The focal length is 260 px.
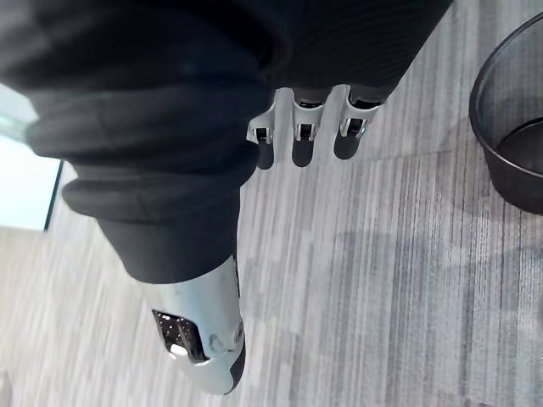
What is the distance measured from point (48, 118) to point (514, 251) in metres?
0.624

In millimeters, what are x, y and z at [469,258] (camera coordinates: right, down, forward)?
(380, 83, 474)

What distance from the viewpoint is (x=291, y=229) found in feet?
2.186

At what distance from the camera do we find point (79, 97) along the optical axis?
39 millimetres

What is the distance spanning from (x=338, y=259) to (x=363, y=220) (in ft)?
0.345

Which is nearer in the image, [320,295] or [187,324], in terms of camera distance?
[187,324]

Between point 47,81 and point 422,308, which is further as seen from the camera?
point 422,308

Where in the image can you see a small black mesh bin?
(509,127)

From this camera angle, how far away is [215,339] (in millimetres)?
73

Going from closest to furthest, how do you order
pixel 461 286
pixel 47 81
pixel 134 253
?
pixel 47 81
pixel 134 253
pixel 461 286

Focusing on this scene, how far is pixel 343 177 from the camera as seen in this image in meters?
0.624

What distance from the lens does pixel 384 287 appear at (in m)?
0.531

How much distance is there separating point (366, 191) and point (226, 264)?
58.1cm

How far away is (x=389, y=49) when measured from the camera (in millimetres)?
65

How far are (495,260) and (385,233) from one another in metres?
0.185

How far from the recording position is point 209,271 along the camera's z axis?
0.211ft

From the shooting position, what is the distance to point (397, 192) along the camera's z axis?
21.93 inches

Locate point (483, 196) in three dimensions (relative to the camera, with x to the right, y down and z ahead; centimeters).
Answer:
(41.3, -3.3, 48.2)
